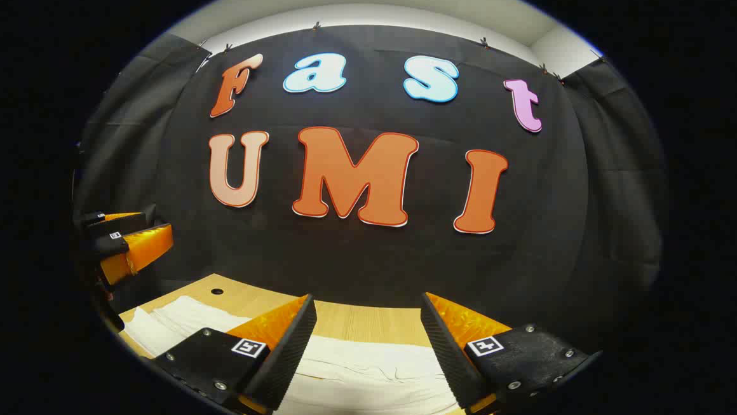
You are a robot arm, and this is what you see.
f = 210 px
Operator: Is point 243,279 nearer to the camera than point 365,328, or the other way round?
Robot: Point 365,328
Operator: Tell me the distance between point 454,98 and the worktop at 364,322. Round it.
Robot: 91 cm
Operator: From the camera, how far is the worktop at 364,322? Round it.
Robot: 58 cm
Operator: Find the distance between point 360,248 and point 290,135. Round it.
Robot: 46 cm
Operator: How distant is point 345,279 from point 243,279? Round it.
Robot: 41 cm
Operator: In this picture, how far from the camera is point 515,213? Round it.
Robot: 63 cm
